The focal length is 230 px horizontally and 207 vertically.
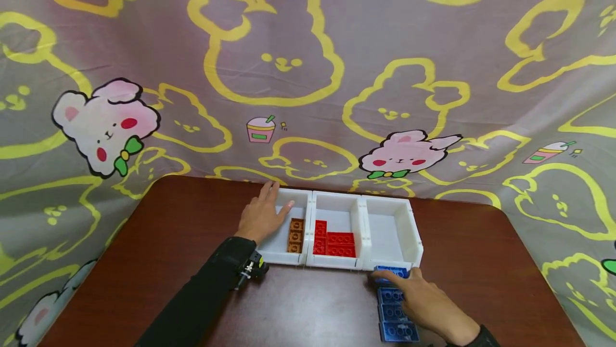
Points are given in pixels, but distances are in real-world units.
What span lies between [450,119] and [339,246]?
1.202ft

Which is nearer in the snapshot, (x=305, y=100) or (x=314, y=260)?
(x=305, y=100)

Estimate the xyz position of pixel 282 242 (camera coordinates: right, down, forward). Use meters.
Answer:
(-0.068, 0.176, 0.534)

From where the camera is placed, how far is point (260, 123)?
44.1cm

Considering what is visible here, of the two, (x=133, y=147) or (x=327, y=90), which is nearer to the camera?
(x=327, y=90)

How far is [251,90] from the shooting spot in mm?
375

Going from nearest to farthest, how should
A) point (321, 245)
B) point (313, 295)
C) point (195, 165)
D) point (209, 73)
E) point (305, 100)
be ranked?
point (209, 73)
point (305, 100)
point (313, 295)
point (321, 245)
point (195, 165)

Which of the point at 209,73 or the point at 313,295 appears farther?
the point at 313,295

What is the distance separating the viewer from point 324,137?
0.471 metres

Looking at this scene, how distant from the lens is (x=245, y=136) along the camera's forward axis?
18.50 inches

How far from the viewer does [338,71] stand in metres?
0.340

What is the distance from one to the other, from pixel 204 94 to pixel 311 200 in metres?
0.324

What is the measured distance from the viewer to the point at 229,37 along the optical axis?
0.997ft

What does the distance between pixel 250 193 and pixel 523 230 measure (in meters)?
0.779

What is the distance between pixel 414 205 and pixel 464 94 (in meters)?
0.423

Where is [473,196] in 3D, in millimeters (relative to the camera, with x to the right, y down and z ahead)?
(465, 72, 662)

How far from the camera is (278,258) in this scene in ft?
1.608

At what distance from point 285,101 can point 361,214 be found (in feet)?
1.044

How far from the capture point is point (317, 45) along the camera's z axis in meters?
0.309

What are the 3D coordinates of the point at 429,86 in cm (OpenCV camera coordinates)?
(18.3, -15.0, 35.7)

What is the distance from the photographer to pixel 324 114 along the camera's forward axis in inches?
16.30

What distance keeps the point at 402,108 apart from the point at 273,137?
0.252m

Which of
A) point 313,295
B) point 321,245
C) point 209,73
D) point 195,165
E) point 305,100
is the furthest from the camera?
point 195,165
